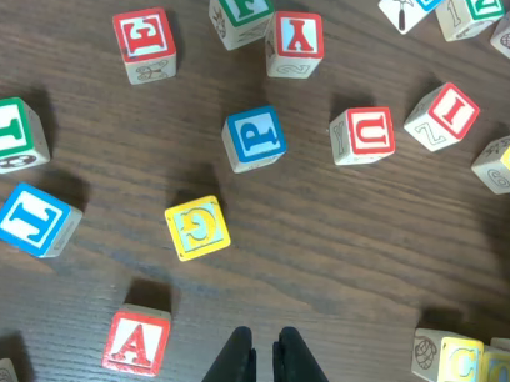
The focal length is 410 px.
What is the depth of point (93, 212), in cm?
24.4
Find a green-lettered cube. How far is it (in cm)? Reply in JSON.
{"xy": [1, 124], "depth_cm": 21.1}
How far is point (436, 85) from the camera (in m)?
0.303
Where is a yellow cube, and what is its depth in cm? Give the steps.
Pixel: (196, 222)
Opposite edges: (189, 202), (206, 253)
Apparent span = sqrt((206 - 189)^2 + (253 - 202)^2) = 54 px
Physical span: about 3.0 cm
Distance = focal length * physical span / apparent span = 410 * 3.0 / 54 = 22.8 cm
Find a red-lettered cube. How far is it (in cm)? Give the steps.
Pixel: (140, 323)
Opposite edges: (109, 333), (165, 347)
Apparent span = sqrt((165 - 109)^2 + (347 - 333)^2) = 58 px
Physical span: about 3.0 cm
Distance = focal length * physical span / apparent span = 410 * 3.0 / 58 = 21.2 cm
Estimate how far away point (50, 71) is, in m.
0.248
